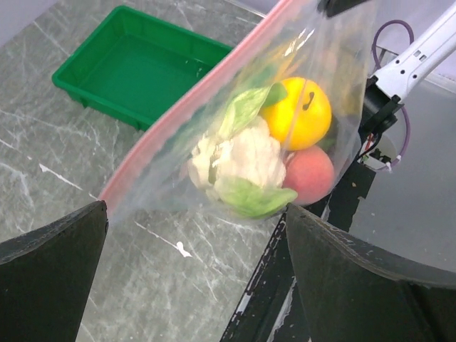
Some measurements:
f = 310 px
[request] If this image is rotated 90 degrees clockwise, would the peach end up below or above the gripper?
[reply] below
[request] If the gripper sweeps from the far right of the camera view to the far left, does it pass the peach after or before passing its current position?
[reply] before
